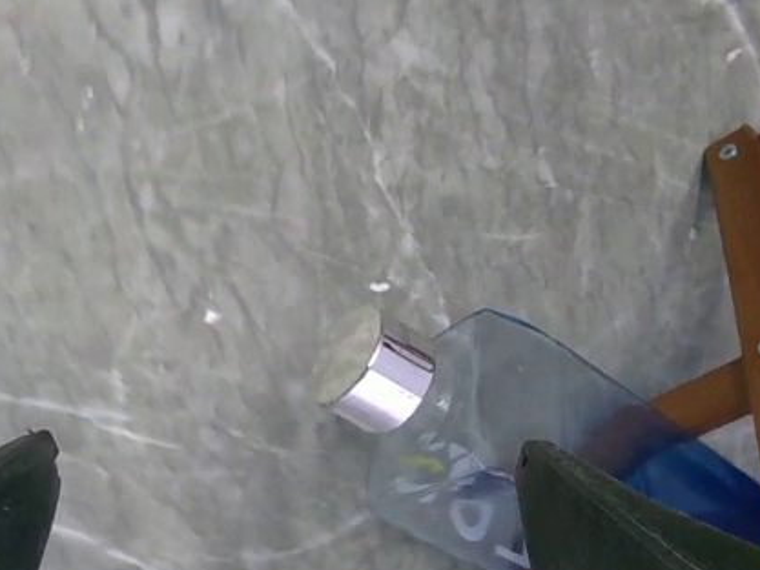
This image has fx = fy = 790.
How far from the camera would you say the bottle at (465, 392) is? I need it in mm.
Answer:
About 242 mm
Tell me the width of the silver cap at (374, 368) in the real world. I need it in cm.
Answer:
About 3.4 cm
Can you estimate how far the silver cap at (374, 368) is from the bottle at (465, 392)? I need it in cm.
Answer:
About 3.5 cm
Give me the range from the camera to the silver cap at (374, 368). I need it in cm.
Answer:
About 22.4 cm
